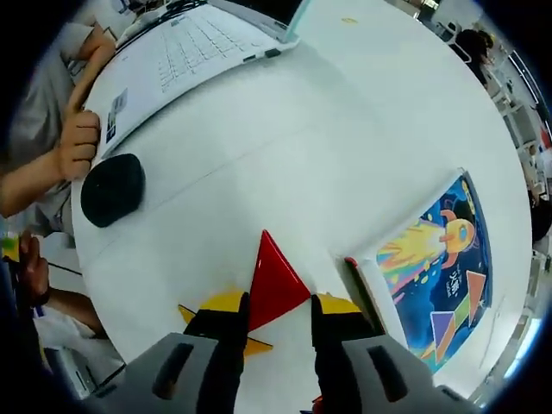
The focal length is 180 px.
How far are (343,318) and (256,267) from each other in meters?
0.068

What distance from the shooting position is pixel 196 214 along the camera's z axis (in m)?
0.128

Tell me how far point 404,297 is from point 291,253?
0.301ft

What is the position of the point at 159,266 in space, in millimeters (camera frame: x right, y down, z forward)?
(-99, 47, 122)

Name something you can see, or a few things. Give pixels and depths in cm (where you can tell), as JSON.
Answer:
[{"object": "pattern sheet", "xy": [435, 263]}, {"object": "red triangle", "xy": [273, 280], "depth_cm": 11.9}, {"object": "laptop", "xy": [190, 47]}]

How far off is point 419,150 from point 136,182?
0.264 meters

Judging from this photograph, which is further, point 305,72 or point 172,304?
point 305,72

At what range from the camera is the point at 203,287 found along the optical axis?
0.120 metres

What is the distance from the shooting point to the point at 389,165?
13.3 cm

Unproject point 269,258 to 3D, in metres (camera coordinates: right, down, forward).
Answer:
(-0.006, 0.034, 0.122)

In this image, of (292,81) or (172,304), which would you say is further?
(292,81)

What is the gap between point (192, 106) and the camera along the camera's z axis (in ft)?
0.467

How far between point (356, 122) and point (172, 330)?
0.811 feet

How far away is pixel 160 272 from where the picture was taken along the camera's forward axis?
12.1cm

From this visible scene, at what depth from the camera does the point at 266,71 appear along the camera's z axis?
0.148m

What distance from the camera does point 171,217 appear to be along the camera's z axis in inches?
5.01

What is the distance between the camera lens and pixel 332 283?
4.74 inches
